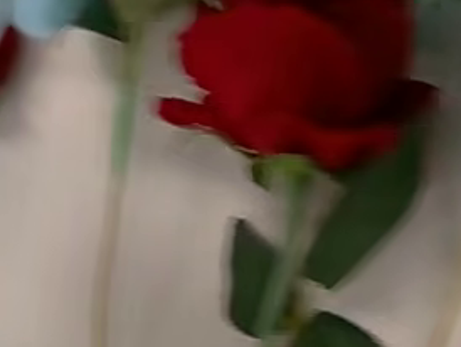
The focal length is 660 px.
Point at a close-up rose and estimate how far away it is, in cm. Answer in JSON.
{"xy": [278, 54], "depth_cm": 19.0}
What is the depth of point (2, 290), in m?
0.37
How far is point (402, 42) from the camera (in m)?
0.21
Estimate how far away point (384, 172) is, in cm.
22.0
